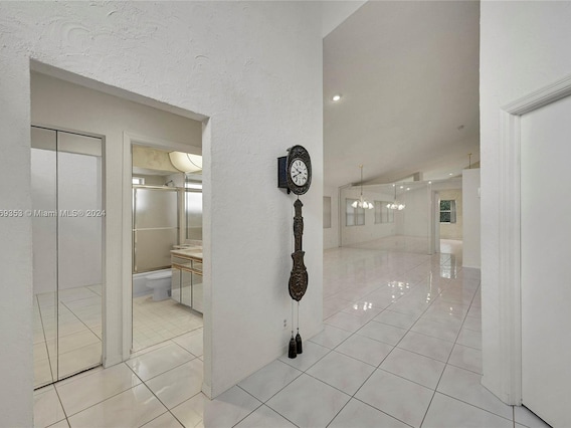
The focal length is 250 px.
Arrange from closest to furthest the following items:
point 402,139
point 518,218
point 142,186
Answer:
point 518,218 < point 142,186 < point 402,139

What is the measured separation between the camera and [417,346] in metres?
2.23

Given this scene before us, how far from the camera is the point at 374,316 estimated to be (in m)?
2.90

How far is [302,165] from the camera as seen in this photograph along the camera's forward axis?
2114 mm

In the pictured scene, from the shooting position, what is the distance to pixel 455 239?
35.5 ft

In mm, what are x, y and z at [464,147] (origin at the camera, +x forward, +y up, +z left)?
(7401, 2105, -5674)

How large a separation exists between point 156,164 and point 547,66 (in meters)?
4.44

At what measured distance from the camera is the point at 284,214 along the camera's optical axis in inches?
84.5

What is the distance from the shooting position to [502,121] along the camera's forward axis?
4.94ft

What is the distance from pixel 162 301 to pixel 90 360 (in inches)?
58.7

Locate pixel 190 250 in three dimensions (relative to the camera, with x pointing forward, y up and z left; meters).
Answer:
(3.51, -0.51, 1.31)

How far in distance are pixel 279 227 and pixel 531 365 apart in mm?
1895

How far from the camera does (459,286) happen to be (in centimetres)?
400

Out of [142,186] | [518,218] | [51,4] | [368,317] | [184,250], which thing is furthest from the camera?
[142,186]

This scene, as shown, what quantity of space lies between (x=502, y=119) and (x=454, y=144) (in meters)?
6.81

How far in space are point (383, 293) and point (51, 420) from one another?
3.66 m

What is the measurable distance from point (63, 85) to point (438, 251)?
8.79m

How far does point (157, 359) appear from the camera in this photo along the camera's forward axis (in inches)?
86.0

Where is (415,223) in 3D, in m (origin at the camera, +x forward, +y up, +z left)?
(7.57, -0.30, -4.17)

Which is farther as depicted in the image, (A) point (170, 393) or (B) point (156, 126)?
(B) point (156, 126)

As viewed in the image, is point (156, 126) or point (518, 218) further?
point (156, 126)

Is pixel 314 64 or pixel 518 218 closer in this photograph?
pixel 518 218

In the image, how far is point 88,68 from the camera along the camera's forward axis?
47.2 inches
